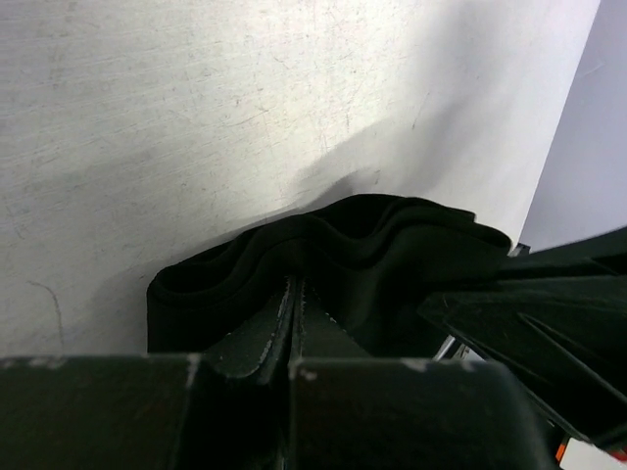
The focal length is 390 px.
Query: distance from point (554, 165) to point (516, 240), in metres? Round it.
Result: The direct distance between point (554, 165) and point (516, 240) works out to 0.12 metres.
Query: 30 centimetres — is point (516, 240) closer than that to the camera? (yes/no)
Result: No.
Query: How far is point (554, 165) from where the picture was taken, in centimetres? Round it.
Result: The distance between the lens and point (554, 165) is 57 centimetres.
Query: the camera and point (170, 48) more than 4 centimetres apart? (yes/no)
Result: Yes.
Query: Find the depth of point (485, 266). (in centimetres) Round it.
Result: Measured from the camera, point (485, 266) is 14 centimetres away.
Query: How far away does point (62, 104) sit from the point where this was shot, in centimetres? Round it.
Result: Point (62, 104) has a depth from the camera of 8 centimetres.
